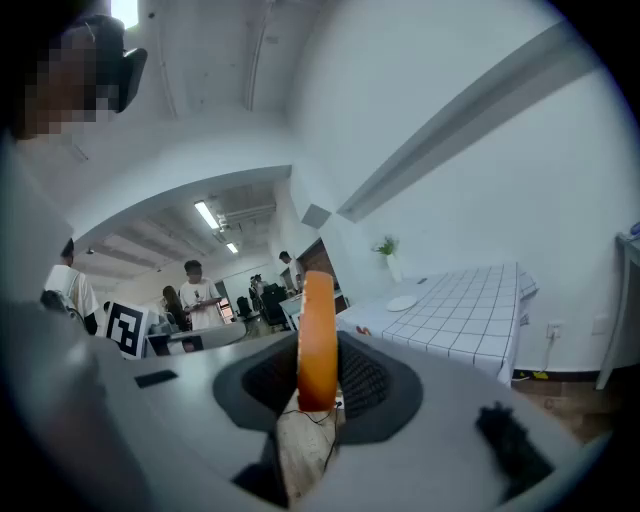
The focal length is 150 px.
### Of the two, the small white plate at pixel (402, 303) and the bread at pixel (318, 341), which is closest to the camera?
The bread

### Of the two, the point at (233, 306) and the point at (332, 227), which is closest to the camera?
The point at (332, 227)

### How far from the bread at pixel (318, 341) is the small white plate at pixel (402, 303) in centimetres?
71 centimetres

### If I drew a straight line from the point at (233, 306) to the point at (275, 308), how long would it be in centimetres?
321 centimetres

### How far is the point at (332, 227) away from the point at (286, 146) in centimetres?
107 centimetres

### Along the viewing direction, how far away is the point at (201, 218) in centimetres?
303 centimetres

### What's the depth to the point at (308, 219) in centimetres?
151 centimetres

### depth from camera for the point at (275, 308)
[centimetres]
289 centimetres

